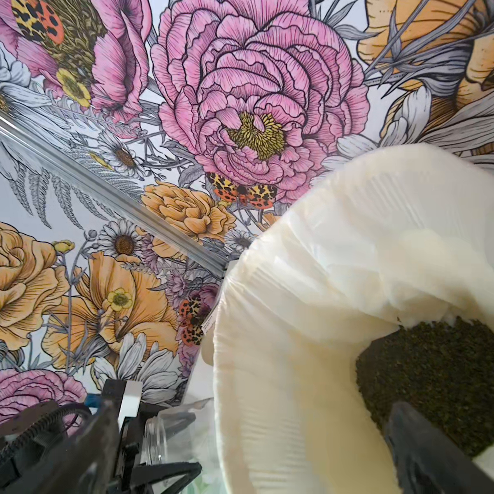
Query: How far off are the gripper fingertips from the white bag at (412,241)?
a) 0.266 meters b) 0.518 meters
Result: a
